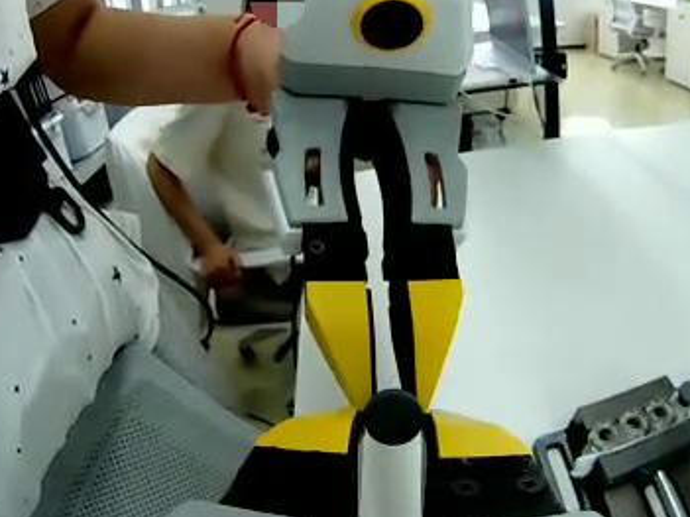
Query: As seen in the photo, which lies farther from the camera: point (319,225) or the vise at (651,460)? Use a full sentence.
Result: Seen from the camera, of point (319,225) and the vise at (651,460) the further one is the vise at (651,460).
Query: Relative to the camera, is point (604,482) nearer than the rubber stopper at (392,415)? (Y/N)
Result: N
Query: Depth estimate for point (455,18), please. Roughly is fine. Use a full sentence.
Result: Along the camera's viewing axis, point (455,18) is 0.13 m out.
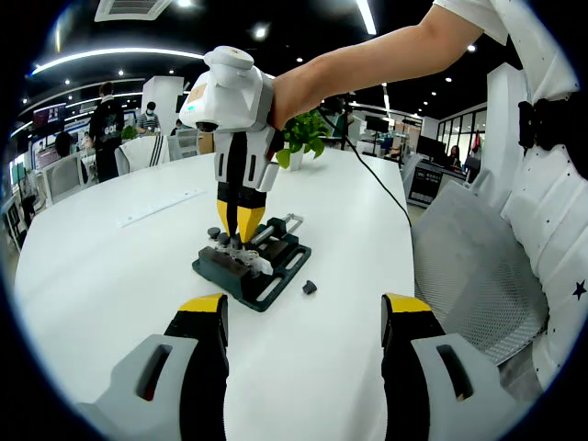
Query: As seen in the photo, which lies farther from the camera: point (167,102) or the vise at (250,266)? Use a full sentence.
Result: Seen from the camera, of point (167,102) and the vise at (250,266) the further one is point (167,102).
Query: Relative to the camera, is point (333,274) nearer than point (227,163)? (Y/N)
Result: N
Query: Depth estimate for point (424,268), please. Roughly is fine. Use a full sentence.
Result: Along the camera's viewing axis, point (424,268) is 0.30 m out.
